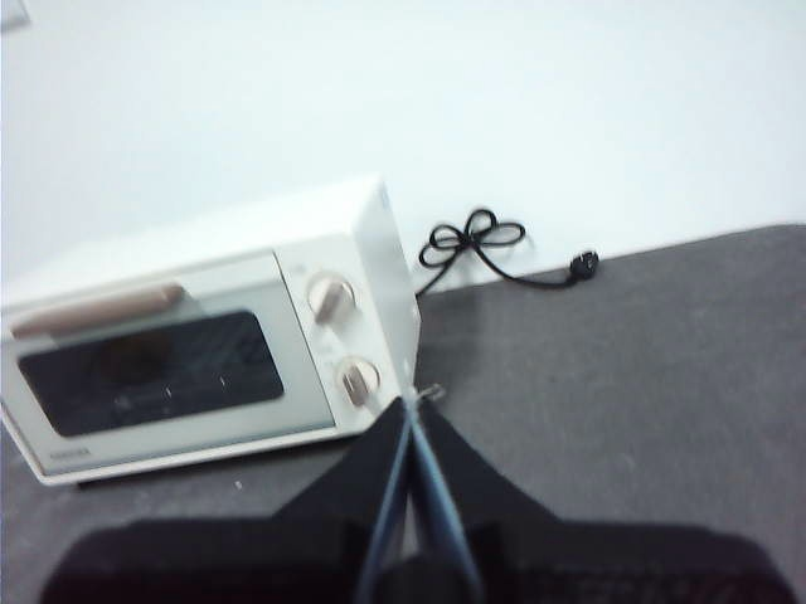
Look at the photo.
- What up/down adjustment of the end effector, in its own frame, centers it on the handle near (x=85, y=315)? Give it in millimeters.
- 97 mm down.
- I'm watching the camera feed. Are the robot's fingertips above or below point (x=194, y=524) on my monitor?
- Above.
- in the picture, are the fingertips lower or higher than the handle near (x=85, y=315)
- Lower.
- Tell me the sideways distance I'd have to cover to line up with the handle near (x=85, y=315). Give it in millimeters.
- 252 mm to the left.
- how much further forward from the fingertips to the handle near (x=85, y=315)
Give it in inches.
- About 11.4 in.
